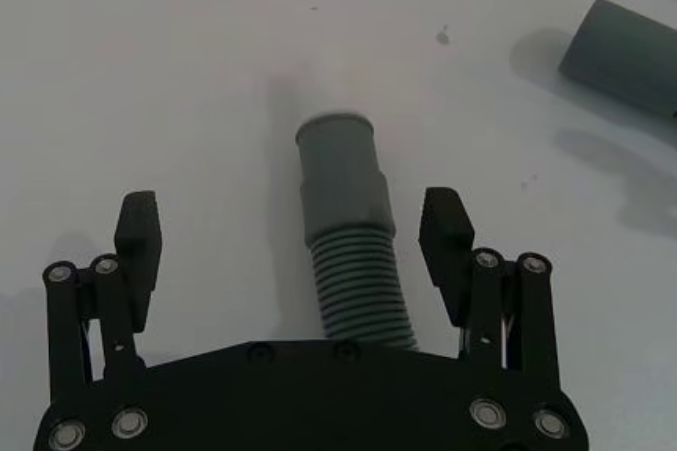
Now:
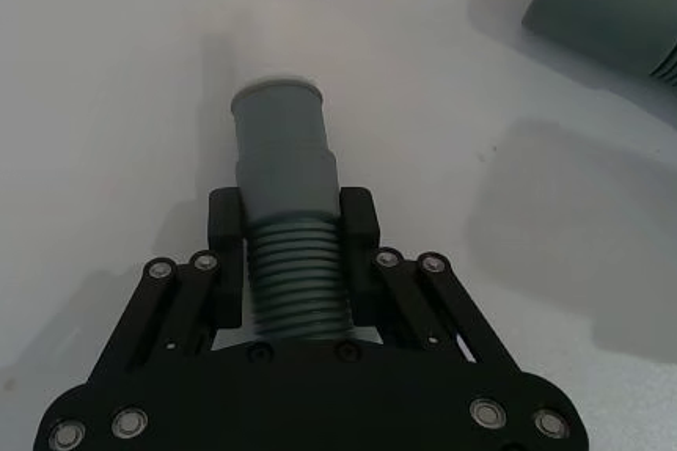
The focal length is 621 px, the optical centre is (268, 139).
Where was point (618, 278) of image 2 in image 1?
[648, 293]
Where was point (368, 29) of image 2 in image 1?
[422, 74]
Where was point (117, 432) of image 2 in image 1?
on the gripper
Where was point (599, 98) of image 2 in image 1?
[629, 136]
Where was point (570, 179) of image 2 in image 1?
[604, 206]
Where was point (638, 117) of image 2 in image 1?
[666, 153]
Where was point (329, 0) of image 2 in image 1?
[388, 50]
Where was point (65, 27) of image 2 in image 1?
[166, 70]
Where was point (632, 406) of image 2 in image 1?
[662, 405]
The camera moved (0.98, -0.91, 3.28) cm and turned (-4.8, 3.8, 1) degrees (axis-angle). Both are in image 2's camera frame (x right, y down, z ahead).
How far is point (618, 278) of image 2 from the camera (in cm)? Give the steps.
In image 1: (648, 293)
Lens distortion: small
Without the rotation = (648, 293) rotated by (4.8, -3.8, -1) degrees = (590, 228)
Shift in y = 228 - 278 = -50 px
Pixels from centre = 228 - 139 = 89 px
Depth = (focal length × move down - pixels from centre × move ahead) / shift = (621 × (-0.91) - 89 × 3.28) / (-50) = (-565.11 - 291.92) / (-50) = -857.03 / (-50) = 17.1 cm
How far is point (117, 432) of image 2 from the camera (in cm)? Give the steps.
In image 1: it moves with the camera, so can't triangulate
Depth ≈ 9.8 cm
